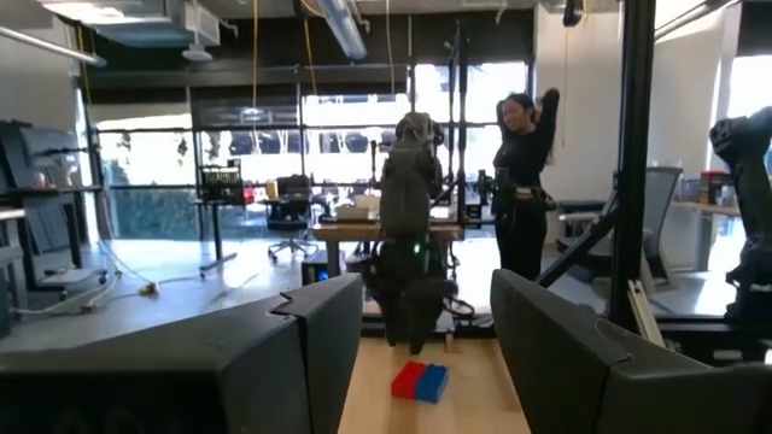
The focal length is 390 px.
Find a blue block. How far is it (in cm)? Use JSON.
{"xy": [432, 381], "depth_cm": 52.8}
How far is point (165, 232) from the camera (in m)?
4.681
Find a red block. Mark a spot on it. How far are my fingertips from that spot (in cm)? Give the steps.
Where the fingertips would meet: pixel (426, 288), depth ≈ 11.0 cm
Red block: pixel (405, 380), depth ≈ 53.3 cm
Ahead = object depth - fingertip depth = 53.3 - 11.0 = 42.3 cm
Right of the fingertips ≈ 1.2 cm
Down from the fingertips ≈ 20.0 cm
Total distance = sqrt(ahead^2 + right^2 + down^2) = sqrt(42.3^2 + 1.2^2 + 20.0^2) = 46.8 cm
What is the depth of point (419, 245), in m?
0.505
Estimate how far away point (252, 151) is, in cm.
462.2
